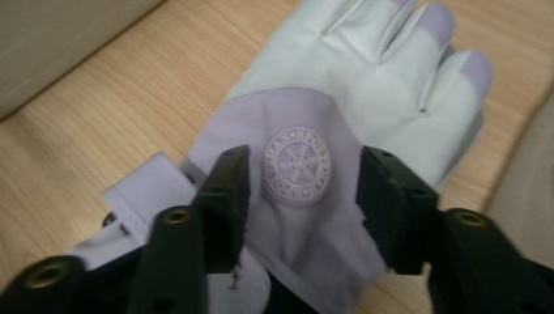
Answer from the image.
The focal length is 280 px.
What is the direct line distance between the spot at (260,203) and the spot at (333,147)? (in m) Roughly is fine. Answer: 0.03 m
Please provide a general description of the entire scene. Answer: A white and pale lilac glove with a round printed emblem lies on a light wood-grain surface. The dark jaws of a gripper are visible in the foreground, on either side of the emblem. Pale, plain objects are partly visible at the upper left and right edges.
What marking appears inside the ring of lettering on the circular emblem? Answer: A snowflake-like design
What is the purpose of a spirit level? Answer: A spirit level is used to check whether a surface is perfectly horizontal or vertical.
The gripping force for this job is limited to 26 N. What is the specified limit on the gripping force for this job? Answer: The gripping force is limited to 26 N.
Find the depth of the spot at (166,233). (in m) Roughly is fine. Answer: 0.06 m
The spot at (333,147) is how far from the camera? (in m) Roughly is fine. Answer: 0.10 m
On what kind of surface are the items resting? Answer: A light wood-grain surface
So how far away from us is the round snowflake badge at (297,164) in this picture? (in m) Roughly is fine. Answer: 0.09 m
